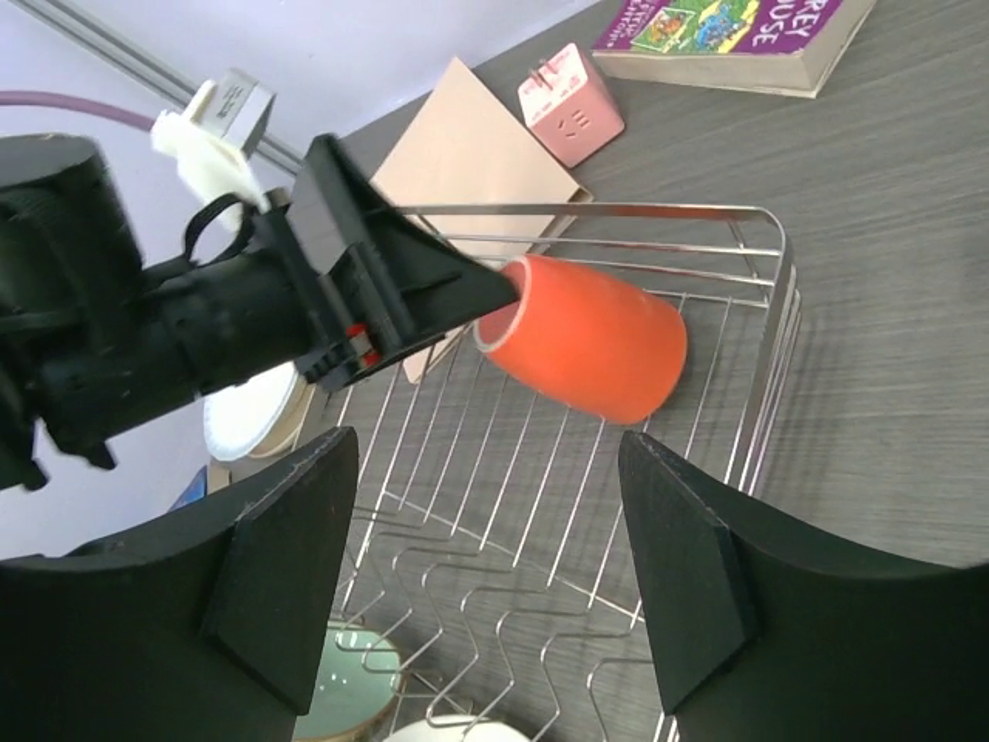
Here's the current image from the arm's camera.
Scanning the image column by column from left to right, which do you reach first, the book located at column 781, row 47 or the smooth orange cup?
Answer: the smooth orange cup
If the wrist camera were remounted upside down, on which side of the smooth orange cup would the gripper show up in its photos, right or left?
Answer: right
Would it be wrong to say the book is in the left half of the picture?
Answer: yes
